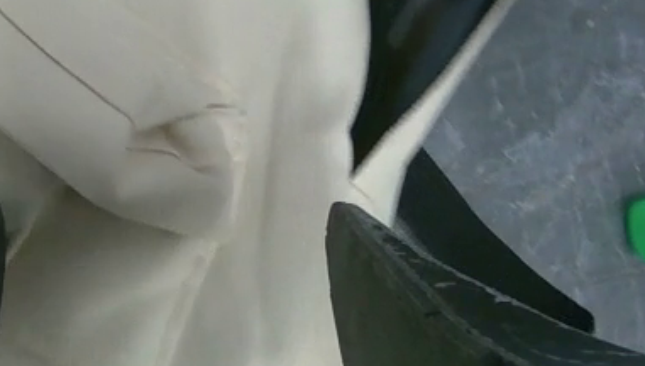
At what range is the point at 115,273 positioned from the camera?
0.531 ft

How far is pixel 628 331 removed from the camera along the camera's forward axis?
34.2 centimetres

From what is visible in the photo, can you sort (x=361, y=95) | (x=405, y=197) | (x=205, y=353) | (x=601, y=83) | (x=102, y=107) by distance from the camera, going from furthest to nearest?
1. (x=601, y=83)
2. (x=405, y=197)
3. (x=361, y=95)
4. (x=205, y=353)
5. (x=102, y=107)

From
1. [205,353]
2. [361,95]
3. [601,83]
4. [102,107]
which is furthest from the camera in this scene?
[601,83]

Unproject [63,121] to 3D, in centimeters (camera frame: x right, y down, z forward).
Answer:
(-5.6, -1.3, 15.1)

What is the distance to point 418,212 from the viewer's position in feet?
0.939

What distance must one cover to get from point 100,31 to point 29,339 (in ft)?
0.227

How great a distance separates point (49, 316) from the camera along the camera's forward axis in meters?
0.152

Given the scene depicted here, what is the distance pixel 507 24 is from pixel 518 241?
88 millimetres

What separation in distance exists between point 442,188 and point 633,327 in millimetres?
114

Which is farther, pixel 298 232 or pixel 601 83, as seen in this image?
pixel 601 83

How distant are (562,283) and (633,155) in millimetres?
70

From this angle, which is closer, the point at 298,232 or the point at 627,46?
the point at 298,232

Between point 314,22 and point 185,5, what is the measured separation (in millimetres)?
37

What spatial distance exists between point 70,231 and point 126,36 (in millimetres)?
46

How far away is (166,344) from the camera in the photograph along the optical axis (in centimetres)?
16.9

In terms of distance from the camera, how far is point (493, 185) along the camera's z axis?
0.307 metres

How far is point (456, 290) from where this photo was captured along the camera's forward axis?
0.106 m

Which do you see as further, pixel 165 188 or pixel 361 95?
pixel 361 95

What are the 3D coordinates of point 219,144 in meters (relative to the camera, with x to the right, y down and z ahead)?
(-0.025, -0.009, 0.173)

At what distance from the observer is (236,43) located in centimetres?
18.3

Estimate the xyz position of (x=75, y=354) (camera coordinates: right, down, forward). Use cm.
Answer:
(-5.3, 3.7, 15.3)

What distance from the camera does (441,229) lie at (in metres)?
0.292
